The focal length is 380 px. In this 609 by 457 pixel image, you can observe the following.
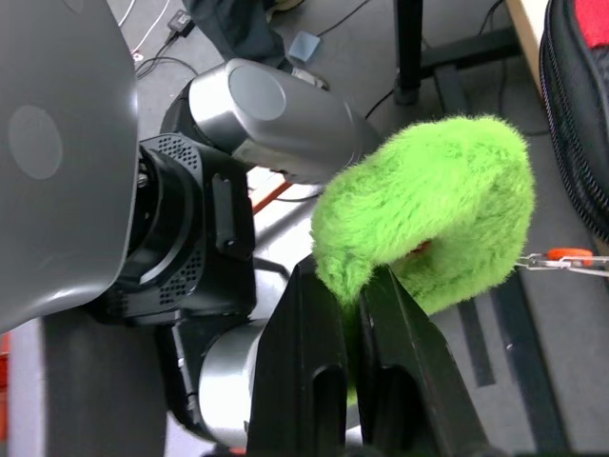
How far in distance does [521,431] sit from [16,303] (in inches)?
37.46

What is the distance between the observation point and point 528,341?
793 millimetres

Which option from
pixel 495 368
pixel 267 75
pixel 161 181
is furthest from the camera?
pixel 495 368

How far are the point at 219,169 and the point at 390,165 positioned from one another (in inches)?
8.16

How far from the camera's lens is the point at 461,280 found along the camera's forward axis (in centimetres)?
9.7

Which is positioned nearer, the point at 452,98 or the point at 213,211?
the point at 213,211

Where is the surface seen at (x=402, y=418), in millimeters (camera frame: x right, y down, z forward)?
(18, 32, 63)

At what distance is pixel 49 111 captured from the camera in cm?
10.6

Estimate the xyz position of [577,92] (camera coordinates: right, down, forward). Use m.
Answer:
(0.104, -0.051, 0.139)

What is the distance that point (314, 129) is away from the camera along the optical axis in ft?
1.155

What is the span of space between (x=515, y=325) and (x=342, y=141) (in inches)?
26.30

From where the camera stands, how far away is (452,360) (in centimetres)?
6.6

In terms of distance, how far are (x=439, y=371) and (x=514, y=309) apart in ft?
2.901

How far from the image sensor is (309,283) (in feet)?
0.252

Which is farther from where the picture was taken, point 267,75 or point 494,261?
point 267,75

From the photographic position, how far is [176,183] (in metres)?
0.227

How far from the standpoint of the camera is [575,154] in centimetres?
14.4

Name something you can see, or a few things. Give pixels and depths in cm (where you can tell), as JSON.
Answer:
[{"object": "green fluffy tag", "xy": [428, 219], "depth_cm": 7.3}, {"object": "small metal clip", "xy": [561, 258]}]
